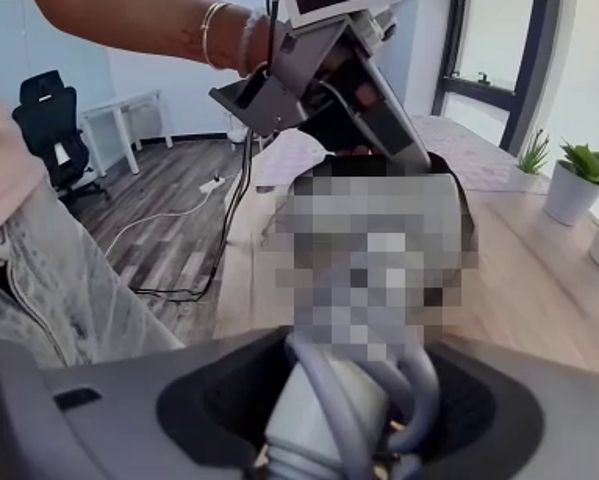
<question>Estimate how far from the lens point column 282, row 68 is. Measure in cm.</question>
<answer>around 12.0 cm</answer>
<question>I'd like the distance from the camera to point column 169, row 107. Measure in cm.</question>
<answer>around 276.3 cm</answer>
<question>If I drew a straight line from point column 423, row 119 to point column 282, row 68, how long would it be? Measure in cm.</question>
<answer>around 96.3 cm</answer>
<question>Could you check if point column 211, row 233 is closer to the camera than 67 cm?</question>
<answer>nope</answer>
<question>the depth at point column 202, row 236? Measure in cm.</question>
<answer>around 152.7 cm</answer>
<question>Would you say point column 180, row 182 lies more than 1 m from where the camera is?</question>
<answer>yep</answer>
